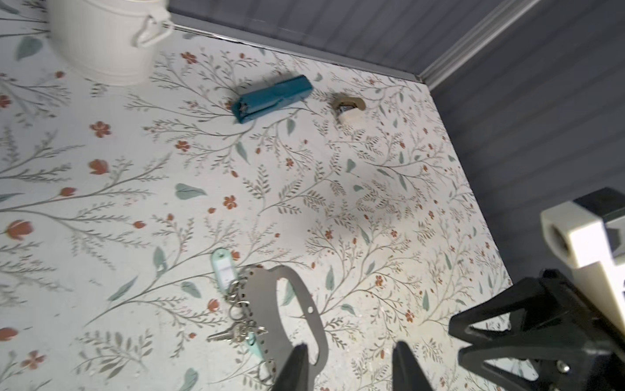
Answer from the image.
deeper object, the spot at pixel 197,71 vs the spot at pixel 282,343: The spot at pixel 197,71
the spot at pixel 224,199 camera distance: 372 millimeters
further back: the spot at pixel 182,185 or the spot at pixel 571,160: The spot at pixel 571,160
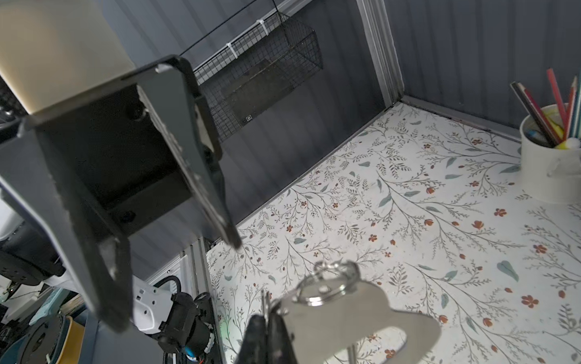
deeper object, the spot at pixel 159,311 vs the spot at pixel 181,42: The spot at pixel 181,42
the spot at pixel 512,268 camera distance: 440 millimeters
further back: the spot at pixel 116,151 or the spot at pixel 416,273: The spot at pixel 416,273
